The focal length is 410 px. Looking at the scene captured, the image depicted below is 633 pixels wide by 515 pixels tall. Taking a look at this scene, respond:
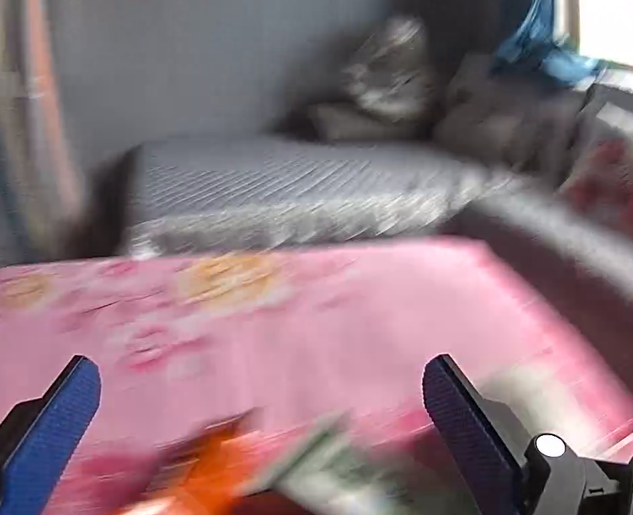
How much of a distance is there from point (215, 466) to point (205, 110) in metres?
1.752

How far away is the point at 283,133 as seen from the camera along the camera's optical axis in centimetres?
186.0

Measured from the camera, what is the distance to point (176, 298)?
42.5cm

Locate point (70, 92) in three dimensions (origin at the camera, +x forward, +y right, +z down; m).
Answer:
(1.408, -1.020, -0.699)

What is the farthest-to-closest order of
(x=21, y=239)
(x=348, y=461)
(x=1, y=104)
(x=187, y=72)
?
(x=187, y=72), (x=21, y=239), (x=1, y=104), (x=348, y=461)

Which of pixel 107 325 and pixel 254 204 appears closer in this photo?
pixel 107 325

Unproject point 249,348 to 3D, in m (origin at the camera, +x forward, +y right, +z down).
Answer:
(0.365, -0.060, 0.083)

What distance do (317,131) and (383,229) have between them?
2.708 ft

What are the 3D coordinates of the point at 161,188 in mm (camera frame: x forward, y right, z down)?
(1112, -441, -199)

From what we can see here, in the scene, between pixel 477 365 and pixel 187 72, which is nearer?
pixel 477 365

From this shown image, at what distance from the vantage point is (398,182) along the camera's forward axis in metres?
1.233

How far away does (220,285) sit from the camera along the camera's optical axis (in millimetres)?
450

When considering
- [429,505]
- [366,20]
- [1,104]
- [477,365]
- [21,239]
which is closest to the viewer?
[429,505]

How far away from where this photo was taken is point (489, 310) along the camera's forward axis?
1.365ft

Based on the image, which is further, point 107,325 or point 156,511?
point 107,325

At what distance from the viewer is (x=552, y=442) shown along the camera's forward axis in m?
0.069

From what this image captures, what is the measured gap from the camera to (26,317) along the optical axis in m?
0.367

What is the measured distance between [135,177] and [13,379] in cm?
105.0

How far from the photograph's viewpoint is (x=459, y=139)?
1.669 meters

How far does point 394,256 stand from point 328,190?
2.086 feet

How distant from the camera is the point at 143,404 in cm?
29.3

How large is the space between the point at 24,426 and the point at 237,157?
142.9cm

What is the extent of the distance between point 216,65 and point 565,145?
1510 mm
